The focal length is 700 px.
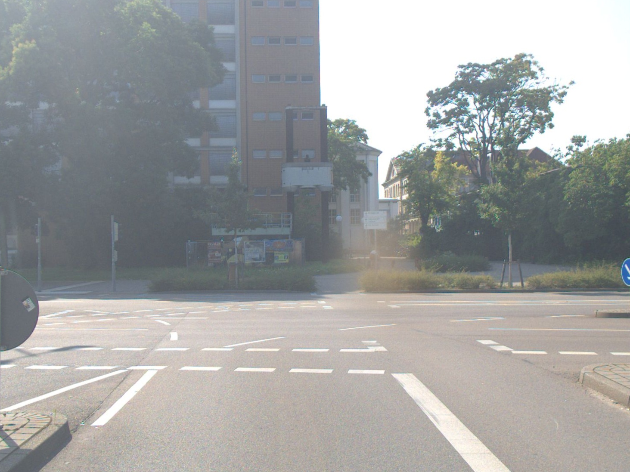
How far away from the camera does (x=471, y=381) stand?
763cm

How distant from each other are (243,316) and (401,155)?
53072 mm

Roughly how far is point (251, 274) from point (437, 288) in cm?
1257

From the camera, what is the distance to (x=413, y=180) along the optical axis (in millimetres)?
66685

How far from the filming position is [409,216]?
2773 inches

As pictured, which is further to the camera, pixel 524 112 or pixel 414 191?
pixel 414 191

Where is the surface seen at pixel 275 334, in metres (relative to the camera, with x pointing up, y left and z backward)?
(-1.71, 0.72, -12.67)

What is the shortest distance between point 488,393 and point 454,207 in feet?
208

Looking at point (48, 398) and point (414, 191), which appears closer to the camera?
point (48, 398)

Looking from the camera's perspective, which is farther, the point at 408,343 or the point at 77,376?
the point at 408,343

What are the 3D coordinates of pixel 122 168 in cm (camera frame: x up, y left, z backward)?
(407, 1228, -4396)

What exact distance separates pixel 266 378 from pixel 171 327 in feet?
22.9

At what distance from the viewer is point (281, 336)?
12.2m

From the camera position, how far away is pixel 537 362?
902cm

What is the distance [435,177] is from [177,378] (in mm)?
64225

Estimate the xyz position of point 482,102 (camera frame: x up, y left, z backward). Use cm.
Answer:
(1121, -1466, -6128)

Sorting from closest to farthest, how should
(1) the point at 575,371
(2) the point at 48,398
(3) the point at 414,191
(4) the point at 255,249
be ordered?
1. (2) the point at 48,398
2. (1) the point at 575,371
3. (4) the point at 255,249
4. (3) the point at 414,191

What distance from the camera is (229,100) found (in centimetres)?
6971

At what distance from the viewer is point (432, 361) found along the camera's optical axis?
904 centimetres

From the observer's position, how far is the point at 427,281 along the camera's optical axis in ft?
98.0

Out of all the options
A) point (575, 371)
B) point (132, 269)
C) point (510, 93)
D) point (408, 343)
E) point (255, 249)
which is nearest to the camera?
point (575, 371)

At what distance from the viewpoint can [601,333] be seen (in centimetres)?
1207

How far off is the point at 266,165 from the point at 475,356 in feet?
200
